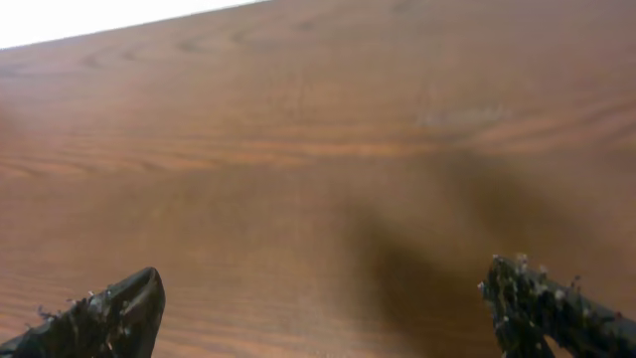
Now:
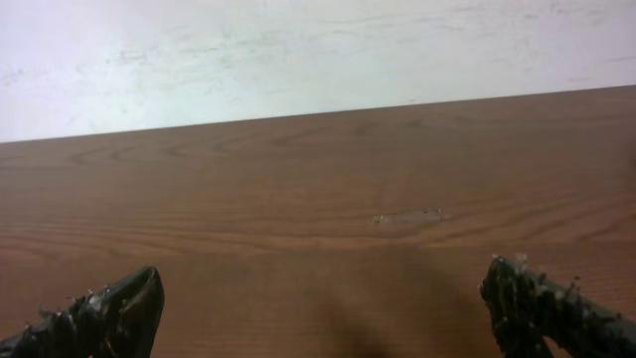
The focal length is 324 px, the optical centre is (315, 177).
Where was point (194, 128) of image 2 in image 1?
[206, 16]
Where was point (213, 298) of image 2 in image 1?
[250, 212]
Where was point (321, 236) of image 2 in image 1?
[359, 141]
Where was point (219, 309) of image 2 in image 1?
[257, 223]
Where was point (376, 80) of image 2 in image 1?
out of view
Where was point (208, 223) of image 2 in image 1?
[235, 130]
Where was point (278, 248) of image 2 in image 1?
[313, 156]
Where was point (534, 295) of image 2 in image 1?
on the gripper
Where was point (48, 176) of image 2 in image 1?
[65, 83]
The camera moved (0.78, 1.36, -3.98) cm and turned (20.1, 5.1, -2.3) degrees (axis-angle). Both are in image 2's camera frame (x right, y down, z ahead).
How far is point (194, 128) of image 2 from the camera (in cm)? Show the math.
Match in image 1: (206, 16)
Lens distortion: small
Corrected for the turn = (206, 16) rotated by (-20.1, -5.1, 2.3) degrees = (190, 134)
Shift in y = 134 - 128 = 6 px, too small to triangulate
Depth ~ 63.4 cm
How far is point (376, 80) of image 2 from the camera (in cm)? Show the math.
Match in image 1: out of view, so can't triangulate
Depth ~ 55.7 cm
